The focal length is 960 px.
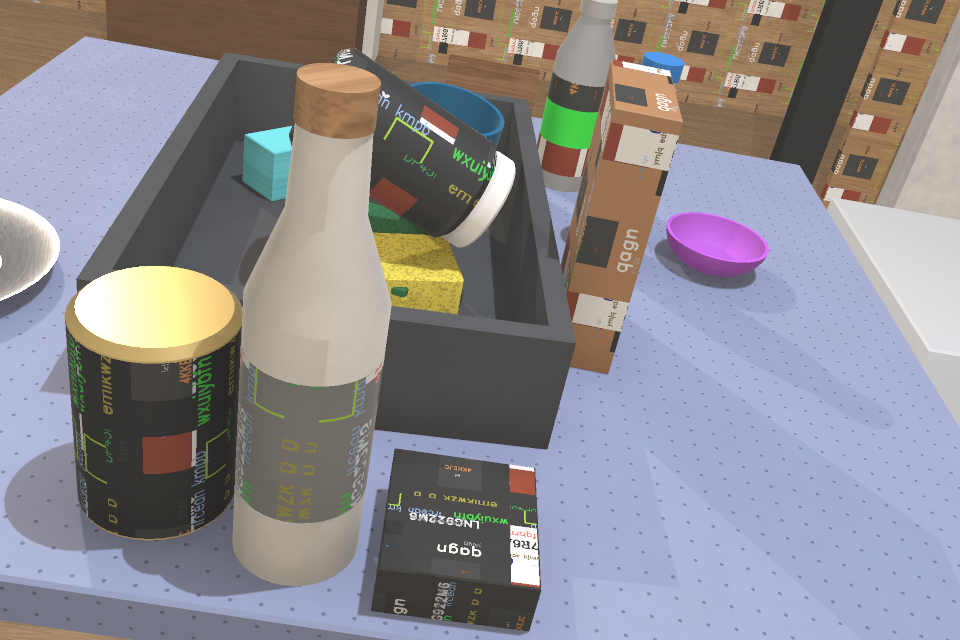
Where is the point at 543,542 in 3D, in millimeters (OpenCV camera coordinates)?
(33, 114, 490)

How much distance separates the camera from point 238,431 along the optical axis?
1.361 ft

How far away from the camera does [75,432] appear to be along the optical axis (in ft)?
1.405

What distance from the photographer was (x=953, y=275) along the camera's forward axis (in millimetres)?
1786

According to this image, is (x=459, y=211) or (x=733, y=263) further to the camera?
(x=733, y=263)

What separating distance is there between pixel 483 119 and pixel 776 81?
314.1 centimetres

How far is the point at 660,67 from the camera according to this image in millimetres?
685

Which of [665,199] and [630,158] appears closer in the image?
[630,158]

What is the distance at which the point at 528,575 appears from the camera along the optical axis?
0.431 metres

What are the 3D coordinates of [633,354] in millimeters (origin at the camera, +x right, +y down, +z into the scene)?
(105, 24, 656)

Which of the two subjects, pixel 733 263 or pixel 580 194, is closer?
pixel 580 194

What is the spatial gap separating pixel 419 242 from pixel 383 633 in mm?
298

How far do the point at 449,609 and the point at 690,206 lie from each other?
55.5cm

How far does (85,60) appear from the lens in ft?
3.081

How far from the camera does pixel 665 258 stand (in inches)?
31.06

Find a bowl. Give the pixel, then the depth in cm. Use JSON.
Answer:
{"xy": [715, 243], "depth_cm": 81.2}

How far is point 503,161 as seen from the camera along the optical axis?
0.616m

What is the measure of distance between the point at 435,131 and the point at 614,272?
0.140 m
